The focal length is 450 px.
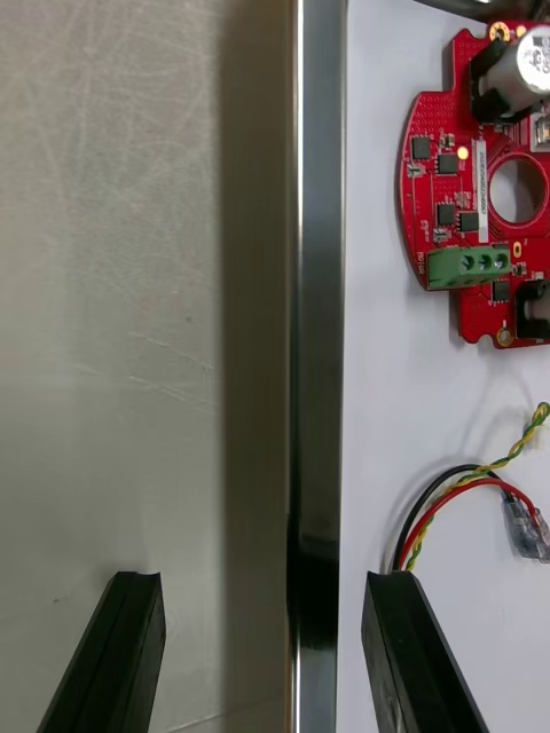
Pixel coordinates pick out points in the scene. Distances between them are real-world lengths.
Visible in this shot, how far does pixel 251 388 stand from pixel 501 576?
0.119 m

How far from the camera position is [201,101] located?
0.100 meters

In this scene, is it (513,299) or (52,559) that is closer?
(52,559)

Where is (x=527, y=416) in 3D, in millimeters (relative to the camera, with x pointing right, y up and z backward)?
(89, -17, -153)

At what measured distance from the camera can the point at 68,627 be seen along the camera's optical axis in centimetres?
10.2

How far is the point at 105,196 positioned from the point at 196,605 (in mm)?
99

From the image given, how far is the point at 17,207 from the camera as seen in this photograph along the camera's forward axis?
0.089 m

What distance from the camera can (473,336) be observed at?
0.136 metres

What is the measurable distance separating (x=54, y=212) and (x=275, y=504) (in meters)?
0.086

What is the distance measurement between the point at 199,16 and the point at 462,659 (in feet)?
0.672

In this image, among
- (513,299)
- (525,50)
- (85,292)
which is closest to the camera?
(85,292)

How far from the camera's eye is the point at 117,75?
93 millimetres

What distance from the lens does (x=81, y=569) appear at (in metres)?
0.102

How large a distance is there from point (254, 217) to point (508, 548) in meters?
0.141

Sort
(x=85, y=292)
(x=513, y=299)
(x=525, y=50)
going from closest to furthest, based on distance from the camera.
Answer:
(x=85, y=292) → (x=525, y=50) → (x=513, y=299)

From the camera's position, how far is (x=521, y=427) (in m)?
0.153

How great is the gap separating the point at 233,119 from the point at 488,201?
8.1cm

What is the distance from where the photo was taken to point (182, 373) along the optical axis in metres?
0.105

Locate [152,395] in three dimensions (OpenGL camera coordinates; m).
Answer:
(-0.026, -0.007, -0.104)

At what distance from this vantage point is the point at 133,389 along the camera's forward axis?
0.102 metres

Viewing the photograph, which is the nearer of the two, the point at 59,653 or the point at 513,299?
the point at 59,653

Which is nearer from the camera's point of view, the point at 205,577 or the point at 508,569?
the point at 205,577

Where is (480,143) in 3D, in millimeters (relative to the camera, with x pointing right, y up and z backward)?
(63, 65, -131)
